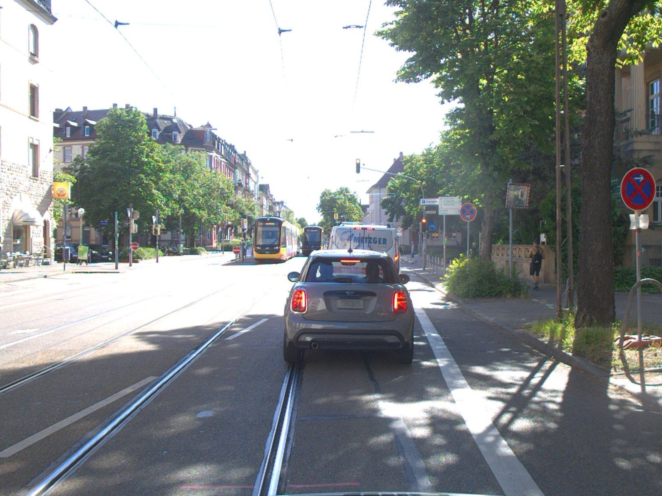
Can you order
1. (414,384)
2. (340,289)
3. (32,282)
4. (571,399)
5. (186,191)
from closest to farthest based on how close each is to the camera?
(571,399) < (414,384) < (340,289) < (32,282) < (186,191)

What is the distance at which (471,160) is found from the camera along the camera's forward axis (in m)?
20.1

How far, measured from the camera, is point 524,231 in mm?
31569

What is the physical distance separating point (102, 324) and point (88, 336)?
71.5 inches

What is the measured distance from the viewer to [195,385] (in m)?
7.32

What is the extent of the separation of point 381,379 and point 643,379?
3.24 meters

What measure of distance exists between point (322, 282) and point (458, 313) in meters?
8.13

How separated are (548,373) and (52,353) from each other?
6.79 meters

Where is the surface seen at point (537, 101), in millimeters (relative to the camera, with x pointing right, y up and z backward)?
(6380, 4313, -20399)

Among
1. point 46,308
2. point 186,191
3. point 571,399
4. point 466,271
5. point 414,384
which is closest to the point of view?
point 571,399

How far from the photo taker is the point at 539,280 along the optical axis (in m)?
22.2

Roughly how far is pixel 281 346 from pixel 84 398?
12.9 ft

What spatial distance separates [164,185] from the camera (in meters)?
67.1

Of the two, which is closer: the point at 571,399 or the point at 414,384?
the point at 571,399

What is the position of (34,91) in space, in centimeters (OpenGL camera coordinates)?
(-1824, 920, -4205)

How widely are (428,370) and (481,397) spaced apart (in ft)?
4.76

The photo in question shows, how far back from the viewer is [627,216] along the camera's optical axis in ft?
85.9

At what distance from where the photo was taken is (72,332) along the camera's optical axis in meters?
11.9

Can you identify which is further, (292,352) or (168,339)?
(168,339)

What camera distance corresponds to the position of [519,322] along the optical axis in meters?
13.6

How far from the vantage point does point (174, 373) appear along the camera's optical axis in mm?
8157

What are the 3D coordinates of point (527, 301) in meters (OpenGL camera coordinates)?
(5.36, -1.39, -18.04)

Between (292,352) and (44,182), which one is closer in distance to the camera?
(292,352)
